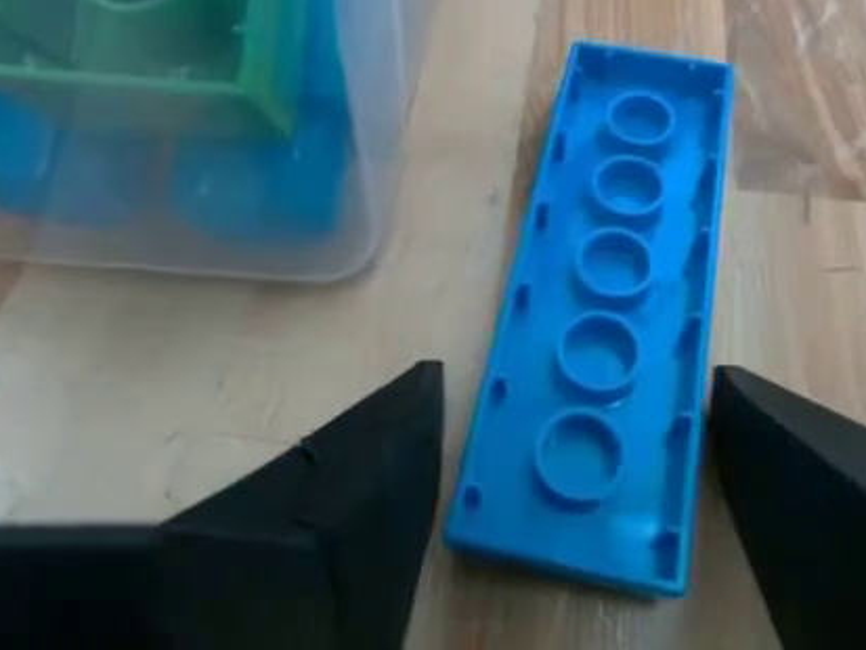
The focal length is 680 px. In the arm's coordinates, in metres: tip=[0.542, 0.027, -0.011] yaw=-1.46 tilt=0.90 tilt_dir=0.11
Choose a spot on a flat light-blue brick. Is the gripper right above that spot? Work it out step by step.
Flat light-blue brick: at (611, 294)
Spot straight below the gripper: (581, 391)
Error right in the picture ≈ 0.003 m
Error up in the picture ≈ 0.009 m
Picture right, in the arm's axes = (cos(yaw), sin(yaw)) = (cos(-1.46), sin(-1.46)) = (0.111, -0.994)
Picture up, in the arm's axes = (-sin(yaw), cos(yaw)) = (0.994, 0.111)
Move = error right × picture right + error up × picture up = 0.003 × (0.111, -0.994) + 0.009 × (0.994, 0.111) = (0.009, -0.002) m
New position = tip + move = (0.542, 0.027) + (0.009, -0.002) = (0.551, 0.025) m
Length of the move = √(0.009² + (-0.002)²) = 0.009 m
Lined up (within 0.02 m)? 0.009 < 0.02, so yes
